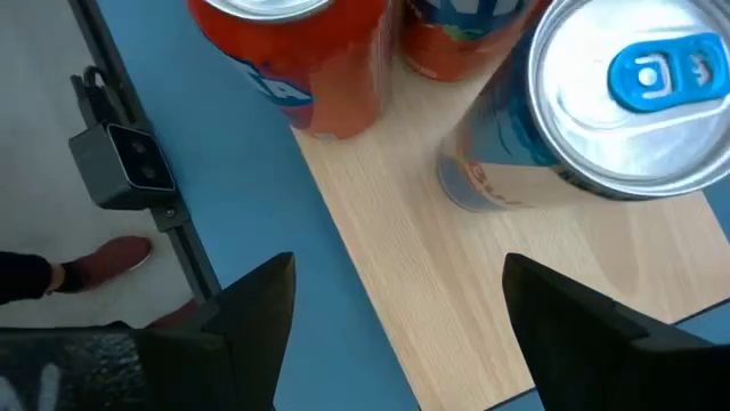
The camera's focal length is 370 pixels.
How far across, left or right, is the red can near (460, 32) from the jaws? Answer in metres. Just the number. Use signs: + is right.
0.026
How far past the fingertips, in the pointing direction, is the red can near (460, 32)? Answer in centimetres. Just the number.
7.1
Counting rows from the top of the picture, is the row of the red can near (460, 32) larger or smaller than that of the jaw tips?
smaller
